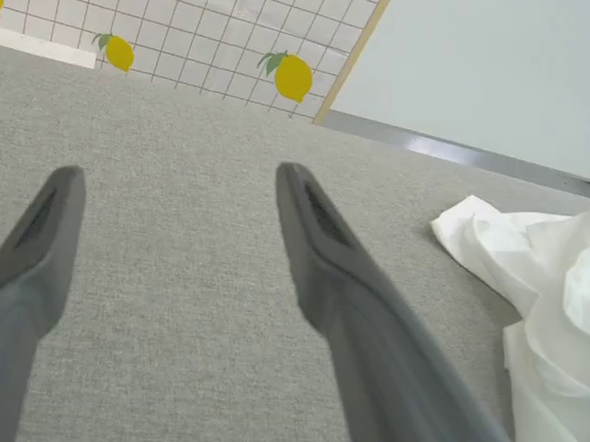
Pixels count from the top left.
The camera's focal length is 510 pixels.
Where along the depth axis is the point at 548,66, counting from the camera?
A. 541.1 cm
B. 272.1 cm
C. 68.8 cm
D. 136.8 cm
D.
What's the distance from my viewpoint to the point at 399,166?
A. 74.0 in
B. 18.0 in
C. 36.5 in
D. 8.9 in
B.
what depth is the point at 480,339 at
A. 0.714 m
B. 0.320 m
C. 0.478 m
B.
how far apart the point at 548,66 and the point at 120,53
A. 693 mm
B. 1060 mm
B.
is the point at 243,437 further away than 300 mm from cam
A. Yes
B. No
B.
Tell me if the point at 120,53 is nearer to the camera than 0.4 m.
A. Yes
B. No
B.
